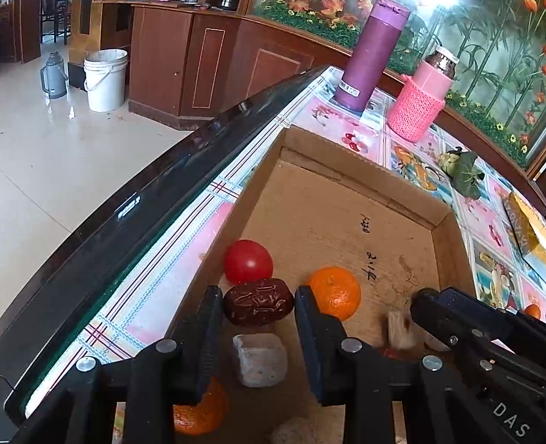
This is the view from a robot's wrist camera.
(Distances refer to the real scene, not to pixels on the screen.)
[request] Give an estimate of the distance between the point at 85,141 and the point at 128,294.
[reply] 154.1 cm
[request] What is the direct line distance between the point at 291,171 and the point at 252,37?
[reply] 125.3 cm
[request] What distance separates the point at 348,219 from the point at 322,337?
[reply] 17.0 cm
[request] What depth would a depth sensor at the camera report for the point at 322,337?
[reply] 8.5 cm
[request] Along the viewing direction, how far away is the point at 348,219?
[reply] 24.1 cm
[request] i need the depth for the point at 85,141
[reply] 123.0 cm
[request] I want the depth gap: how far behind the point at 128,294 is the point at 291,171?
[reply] 12.1 cm
